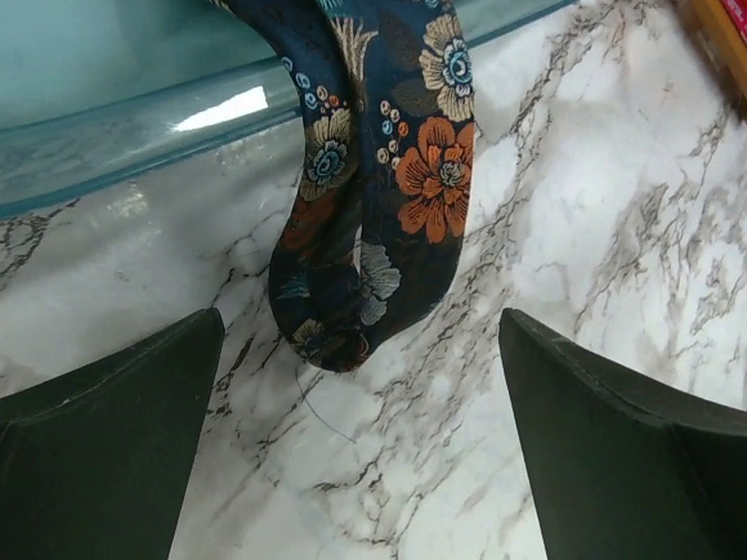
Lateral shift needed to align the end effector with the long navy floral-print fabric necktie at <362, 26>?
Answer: Right by 3 millimeters.
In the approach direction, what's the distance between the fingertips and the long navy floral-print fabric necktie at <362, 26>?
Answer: Approx. 17 millimeters.
